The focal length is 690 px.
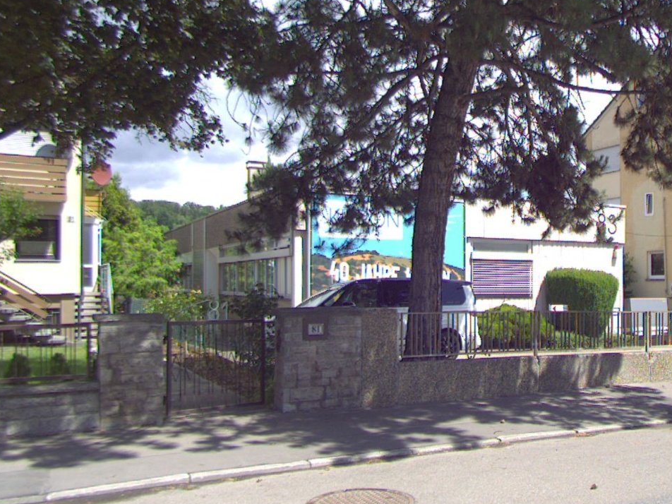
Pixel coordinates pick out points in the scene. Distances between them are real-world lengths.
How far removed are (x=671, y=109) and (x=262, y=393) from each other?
641 centimetres

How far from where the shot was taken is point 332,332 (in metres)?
8.38

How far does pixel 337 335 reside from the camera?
8418mm

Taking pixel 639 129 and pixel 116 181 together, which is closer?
pixel 639 129

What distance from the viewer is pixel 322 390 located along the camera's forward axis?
8332 mm

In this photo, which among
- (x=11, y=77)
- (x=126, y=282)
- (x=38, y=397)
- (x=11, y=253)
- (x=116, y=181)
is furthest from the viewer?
(x=116, y=181)

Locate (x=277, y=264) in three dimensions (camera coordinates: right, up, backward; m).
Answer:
(-1.67, -0.36, -21.34)

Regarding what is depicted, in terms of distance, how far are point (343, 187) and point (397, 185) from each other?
0.98 meters

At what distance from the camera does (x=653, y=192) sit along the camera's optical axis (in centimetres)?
3156

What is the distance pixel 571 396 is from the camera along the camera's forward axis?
869 cm

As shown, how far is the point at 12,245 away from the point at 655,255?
91.5 feet

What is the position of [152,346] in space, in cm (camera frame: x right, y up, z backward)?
(-192, -98, -785)

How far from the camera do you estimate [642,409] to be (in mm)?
8030

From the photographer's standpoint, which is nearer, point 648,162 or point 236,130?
point 236,130

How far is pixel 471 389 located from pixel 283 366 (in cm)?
261

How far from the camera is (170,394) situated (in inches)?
375

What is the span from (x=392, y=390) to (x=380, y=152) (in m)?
5.12

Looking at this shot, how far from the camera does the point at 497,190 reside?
1390cm

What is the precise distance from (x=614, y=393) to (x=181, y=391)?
5.84 metres

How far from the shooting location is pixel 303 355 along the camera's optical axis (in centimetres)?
825

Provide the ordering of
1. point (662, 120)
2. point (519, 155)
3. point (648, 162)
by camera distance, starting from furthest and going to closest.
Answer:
point (519, 155) → point (648, 162) → point (662, 120)

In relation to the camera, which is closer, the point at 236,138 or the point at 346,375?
the point at 346,375

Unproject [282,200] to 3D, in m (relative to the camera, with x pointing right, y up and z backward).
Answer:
(-0.87, 0.86, -12.34)
